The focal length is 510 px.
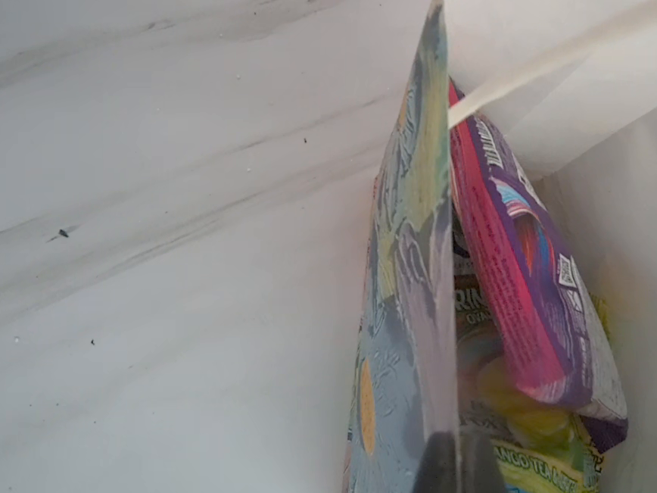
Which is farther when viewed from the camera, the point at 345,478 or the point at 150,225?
the point at 150,225

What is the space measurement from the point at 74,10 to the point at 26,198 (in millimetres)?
122

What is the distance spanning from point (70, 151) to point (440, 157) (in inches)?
12.60

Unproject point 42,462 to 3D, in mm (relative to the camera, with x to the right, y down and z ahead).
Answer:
(-142, 102, 331)

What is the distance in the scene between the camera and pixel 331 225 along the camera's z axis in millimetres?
363

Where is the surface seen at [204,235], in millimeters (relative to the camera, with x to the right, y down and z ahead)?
(-74, -9, 357)

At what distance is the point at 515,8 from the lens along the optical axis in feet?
0.509

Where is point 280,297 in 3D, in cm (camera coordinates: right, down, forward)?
(-2.7, 2.9, 35.3)

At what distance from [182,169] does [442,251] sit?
0.295 metres

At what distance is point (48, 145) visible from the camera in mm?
361

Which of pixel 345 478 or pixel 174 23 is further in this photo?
pixel 174 23

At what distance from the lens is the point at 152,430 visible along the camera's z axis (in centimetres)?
33.6

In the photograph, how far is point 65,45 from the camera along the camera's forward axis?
0.373 m

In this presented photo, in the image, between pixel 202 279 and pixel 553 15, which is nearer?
pixel 553 15

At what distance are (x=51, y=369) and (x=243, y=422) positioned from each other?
10.5 cm

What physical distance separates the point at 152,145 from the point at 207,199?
0.048 meters

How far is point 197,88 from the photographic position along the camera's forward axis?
374mm

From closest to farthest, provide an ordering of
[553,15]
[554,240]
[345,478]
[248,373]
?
[553,15] < [554,240] < [345,478] < [248,373]

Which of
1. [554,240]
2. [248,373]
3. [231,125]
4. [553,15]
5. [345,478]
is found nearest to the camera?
[553,15]

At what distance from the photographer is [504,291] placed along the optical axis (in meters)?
0.194

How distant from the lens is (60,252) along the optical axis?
1.147 feet

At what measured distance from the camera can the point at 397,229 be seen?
0.438 feet

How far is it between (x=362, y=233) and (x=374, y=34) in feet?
0.496
